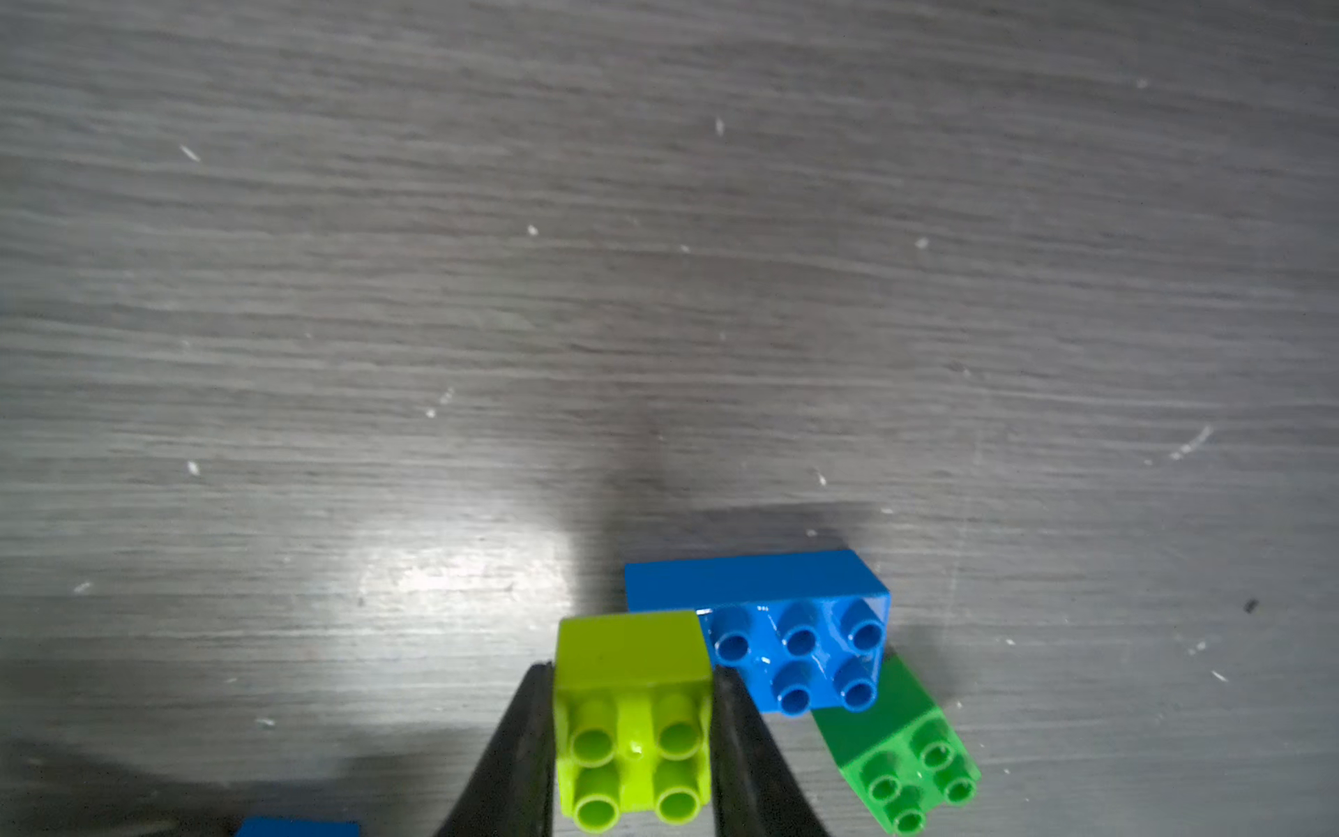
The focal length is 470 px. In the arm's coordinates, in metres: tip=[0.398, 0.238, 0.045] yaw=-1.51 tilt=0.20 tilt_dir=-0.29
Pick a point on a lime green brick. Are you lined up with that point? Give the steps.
Lime green brick: at (632, 730)
Going straight down, the gripper lands at: (651, 689)
Error right in the image ≈ -0.004 m
Error up in the image ≈ -0.001 m
Image right, in the arm's axes = (cos(yaw), sin(yaw)) = (cos(-1.51), sin(-1.51)) = (0.061, -0.998)
Image up, in the arm's axes = (-sin(yaw), cos(yaw)) = (0.998, 0.061)
Move = error right × image right + error up × image up = -0.004 × (0.061, -0.998) + (-0.001) × (0.998, 0.061) = (-0.001, 0.004) m
New position = tip + move = (0.398, 0.238) + (-0.001, 0.004) = (0.397, 0.242) m
Distance to move = √((-0.001)² + 0.004²) = 0.004 m
Lined up (within 0.02 m)? 0.004 < 0.02, so yes
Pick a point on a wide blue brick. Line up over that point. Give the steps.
Wide blue brick: at (793, 636)
Going straight down, the gripper lands at: (651, 689)
Error right in the image ≈ 0.035 m
Error up in the image ≈ -0.001 m
Image right, in the arm's axes = (cos(yaw), sin(yaw)) = (cos(-1.51), sin(-1.51)) = (0.061, -0.998)
Image up, in the arm's axes = (-sin(yaw), cos(yaw)) = (0.998, 0.061)
Move = error right × image right + error up × image up = 0.035 × (0.061, -0.998) + (-0.001) × (0.998, 0.061) = (0.001, -0.035) m
New position = tip + move = (0.398, 0.238) + (0.001, -0.035) = (0.399, 0.203) m
Distance to move = √(0.001² + (-0.035)²) = 0.035 m
Lined up before the move (within 0.02 m)? 0.035 ≥ 0.02, so no
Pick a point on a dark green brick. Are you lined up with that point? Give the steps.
Dark green brick: at (897, 762)
Going straight down, the gripper lands at: (651, 689)
Error right in the image ≈ 0.069 m
Error up in the image ≈ -0.042 m
Image right, in the arm's axes = (cos(yaw), sin(yaw)) = (cos(-1.51), sin(-1.51)) = (0.061, -0.998)
Image up, in the arm's axes = (-sin(yaw), cos(yaw)) = (0.998, 0.061)
Move = error right × image right + error up × image up = 0.069 × (0.061, -0.998) + (-0.042) × (0.998, 0.061) = (-0.038, -0.071) m
New position = tip + move = (0.398, 0.238) + (-0.038, -0.071) = (0.360, 0.167) m
Distance to move = √((-0.038)² + (-0.071)²) = 0.081 m
Lined up (within 0.02 m)? 0.081 ≥ 0.02, so no
